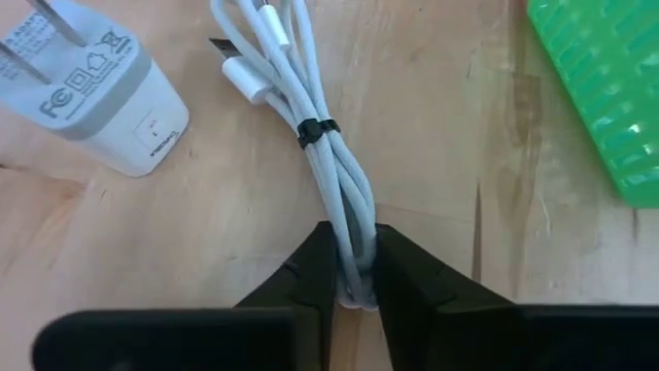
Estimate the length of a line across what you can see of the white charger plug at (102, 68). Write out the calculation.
Real size ≈ 3.0 cm
Edge pixels: (63, 136), (125, 29)
Size in the image = sqrt((125 - 63)^2 + (136 - 29)^2) = 124 px
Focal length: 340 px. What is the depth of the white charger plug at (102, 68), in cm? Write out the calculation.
Distance from the camera = focal length * real size / size in the image = 340 * 3.0 / 124 = 8.2 cm
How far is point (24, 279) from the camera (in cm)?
9.8
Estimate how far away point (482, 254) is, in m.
0.105
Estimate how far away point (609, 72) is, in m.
0.104
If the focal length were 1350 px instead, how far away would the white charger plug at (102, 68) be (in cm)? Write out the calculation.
Distance from the camera = focal length * real size / size in the image = 1350 * 3.0 / 124 = 32.7 cm
